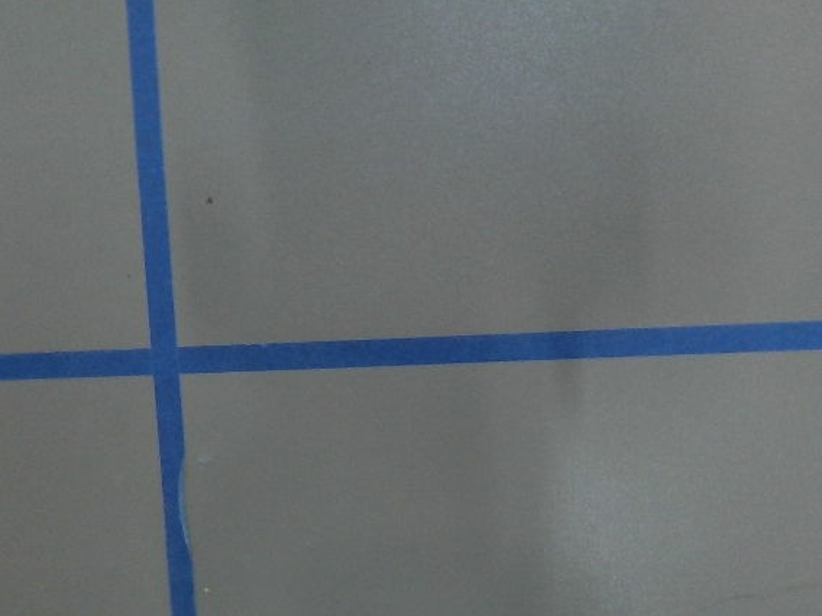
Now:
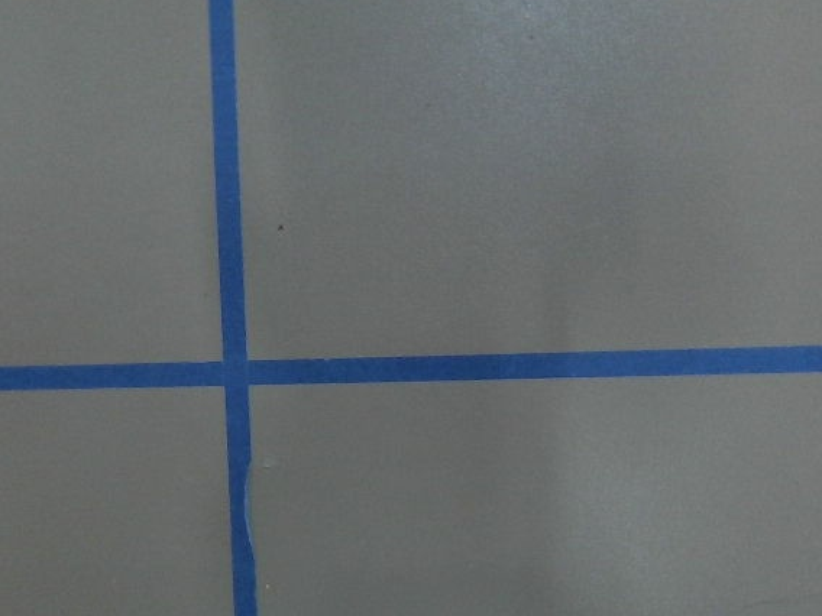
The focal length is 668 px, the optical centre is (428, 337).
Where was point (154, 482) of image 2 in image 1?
[79, 481]
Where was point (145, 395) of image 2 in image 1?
[66, 387]
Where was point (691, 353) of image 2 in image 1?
[658, 332]
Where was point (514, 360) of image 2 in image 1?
[468, 342]
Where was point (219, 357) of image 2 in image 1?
[146, 344]
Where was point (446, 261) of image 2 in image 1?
[392, 234]
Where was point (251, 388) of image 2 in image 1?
[182, 376]
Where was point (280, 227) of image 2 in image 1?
[209, 200]
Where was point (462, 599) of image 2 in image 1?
[416, 599]
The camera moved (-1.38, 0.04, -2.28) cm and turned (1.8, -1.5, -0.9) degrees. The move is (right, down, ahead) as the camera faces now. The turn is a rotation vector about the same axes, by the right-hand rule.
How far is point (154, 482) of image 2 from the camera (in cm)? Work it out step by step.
Match in image 1: (79, 481)
Lens distortion: small
Without the rotation = (79, 481) rotated by (-1.8, 1.5, 0.9) degrees = (96, 496)
Disparity in x = 96 - 154 = -58 px
Pixels from centre = 96 - 428 = -332 px
Depth = (focal length · move right - pixels from centre · move ahead) / disparity = (668 · (-1.38) - (-332) · (-2.28)) / (-58) = (-921.84 - 756.96) / (-58) = -1678.8 / (-58) = 28.9 cm
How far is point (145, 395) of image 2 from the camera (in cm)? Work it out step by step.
Match in image 1: (66, 387)
Lens distortion: small
Without the rotation = (66, 387) rotated by (-1.8, 1.5, 0.9) degrees = (86, 402)
Disparity in x = 86 - 145 = -59 px
Pixels from centre = 86 - 428 = -342 px
Depth = (focal length · move right - pixels from centre · move ahead) / disparity = (668 · (-1.38) - (-342) · (-2.28)) / (-59) = (-921.84 - 779.76) / (-59) = -1701.6 / (-59) = 28.8 cm
